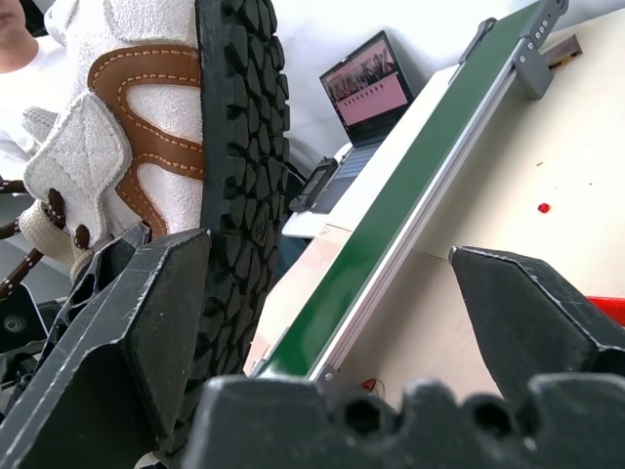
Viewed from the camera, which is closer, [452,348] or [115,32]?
[115,32]

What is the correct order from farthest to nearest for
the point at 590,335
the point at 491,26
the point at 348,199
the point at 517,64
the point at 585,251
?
1. the point at 348,199
2. the point at 491,26
3. the point at 517,64
4. the point at 585,251
5. the point at 590,335

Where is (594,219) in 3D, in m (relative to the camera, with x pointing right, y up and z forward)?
(0.239, 0.010, 0.324)

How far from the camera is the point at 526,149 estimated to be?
1.431 feet

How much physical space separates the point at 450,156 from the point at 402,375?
0.769ft

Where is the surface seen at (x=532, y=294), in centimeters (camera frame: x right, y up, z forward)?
(4.1, -1.2, 7.1)

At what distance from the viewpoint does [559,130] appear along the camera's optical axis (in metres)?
0.415

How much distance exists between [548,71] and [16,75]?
1044 millimetres

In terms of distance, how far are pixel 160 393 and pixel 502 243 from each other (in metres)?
0.382

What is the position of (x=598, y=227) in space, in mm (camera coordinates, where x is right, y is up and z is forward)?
(236, 4, 316)

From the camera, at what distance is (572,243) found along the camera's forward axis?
0.325 m

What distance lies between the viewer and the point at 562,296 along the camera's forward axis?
0.068 m

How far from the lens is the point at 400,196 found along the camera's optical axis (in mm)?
444

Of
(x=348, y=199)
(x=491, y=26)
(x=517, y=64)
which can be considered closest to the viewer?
(x=517, y=64)

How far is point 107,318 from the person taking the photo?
60 millimetres

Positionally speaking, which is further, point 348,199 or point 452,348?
point 348,199

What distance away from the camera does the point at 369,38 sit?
0.808 m

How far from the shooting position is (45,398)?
0.050 meters

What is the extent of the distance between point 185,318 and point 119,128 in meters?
0.083

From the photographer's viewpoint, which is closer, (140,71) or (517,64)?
(140,71)

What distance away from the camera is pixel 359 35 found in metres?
0.822

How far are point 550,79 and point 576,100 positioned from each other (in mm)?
65

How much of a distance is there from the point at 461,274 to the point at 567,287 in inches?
1.22
